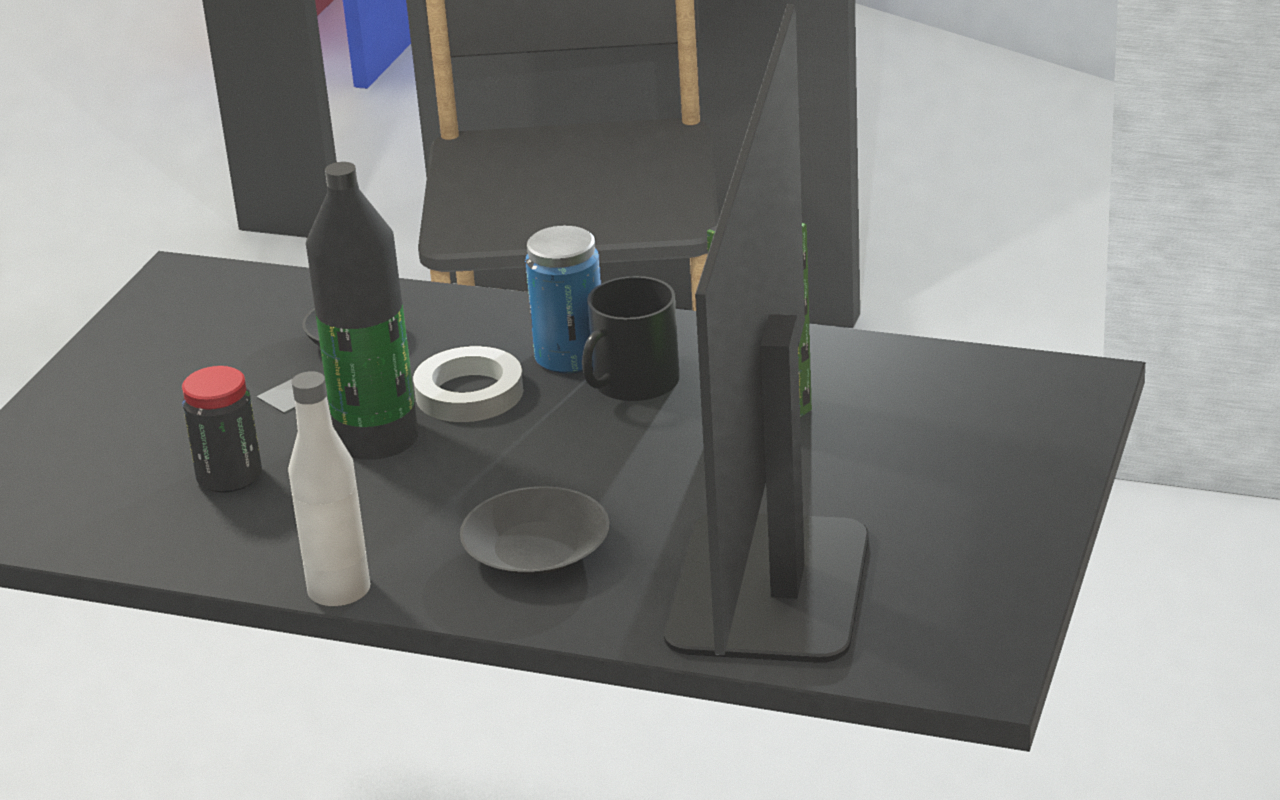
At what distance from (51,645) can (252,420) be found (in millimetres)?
1277

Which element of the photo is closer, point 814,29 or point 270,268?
point 270,268

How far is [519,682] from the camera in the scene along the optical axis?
3.574 m

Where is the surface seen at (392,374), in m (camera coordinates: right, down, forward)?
(-0.250, -0.026, 2.587)

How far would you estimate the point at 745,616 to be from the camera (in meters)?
2.343

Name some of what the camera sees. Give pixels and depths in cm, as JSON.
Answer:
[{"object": "bottle", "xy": [326, 501], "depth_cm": 235.1}]

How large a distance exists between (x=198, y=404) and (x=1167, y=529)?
69.45 inches

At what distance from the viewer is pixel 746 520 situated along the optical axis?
7.196 feet

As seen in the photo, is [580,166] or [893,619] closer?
[893,619]

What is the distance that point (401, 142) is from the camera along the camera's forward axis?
16.672ft

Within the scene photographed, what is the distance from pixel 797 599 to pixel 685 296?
2097 millimetres

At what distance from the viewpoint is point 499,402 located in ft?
8.793

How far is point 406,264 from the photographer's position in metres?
4.644

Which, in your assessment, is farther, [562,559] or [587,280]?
[587,280]

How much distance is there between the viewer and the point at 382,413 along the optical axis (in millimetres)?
2601

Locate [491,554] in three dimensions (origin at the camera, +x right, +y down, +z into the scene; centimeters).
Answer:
(-14.3, 14.8, 245.7)

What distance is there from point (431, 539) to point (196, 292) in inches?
24.04

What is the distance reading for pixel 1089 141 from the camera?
490.4 centimetres
